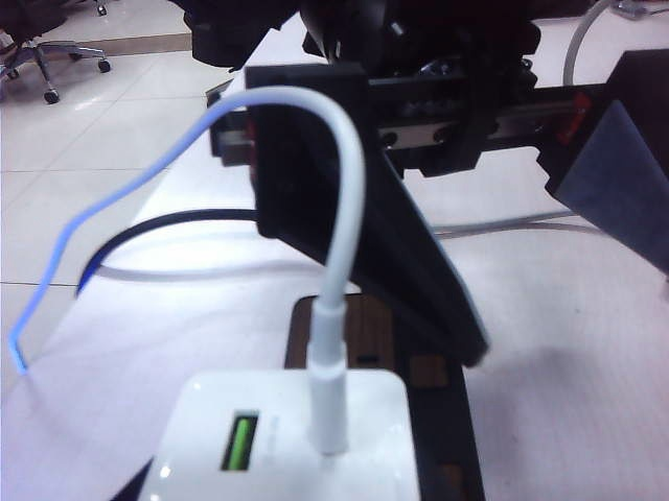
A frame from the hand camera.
(1) From where this photo was taken, how far away is point (29, 112)? Write numbers in words.
Solution: two hundred fifty-three centimetres
(2) Depth check: which is nearer the camera, point (459, 159) or point (243, 476)?
Solution: point (243, 476)
(3) What depth does the camera see point (26, 130) at? Write numbers in words.
Solution: two hundred thirty-six centimetres
